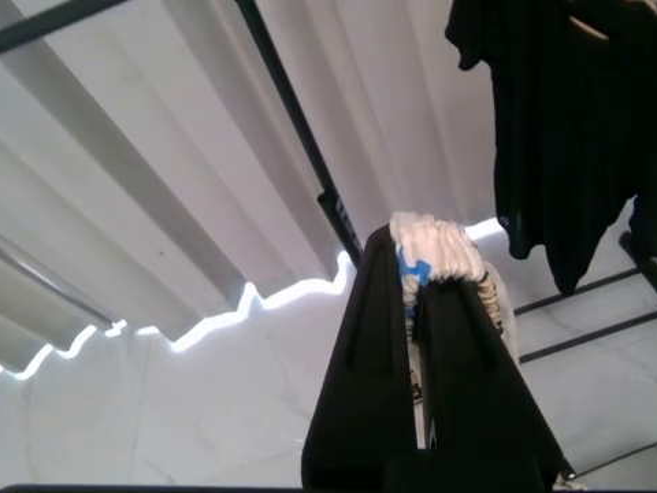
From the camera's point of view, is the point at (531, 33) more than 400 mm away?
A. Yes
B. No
A.
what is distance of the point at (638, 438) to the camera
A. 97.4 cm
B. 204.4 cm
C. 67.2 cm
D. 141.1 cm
A.
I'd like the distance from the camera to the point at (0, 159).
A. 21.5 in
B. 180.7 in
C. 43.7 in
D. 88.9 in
C.
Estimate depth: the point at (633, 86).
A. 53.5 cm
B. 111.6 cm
A.
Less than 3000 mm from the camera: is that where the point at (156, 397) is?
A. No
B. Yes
B.
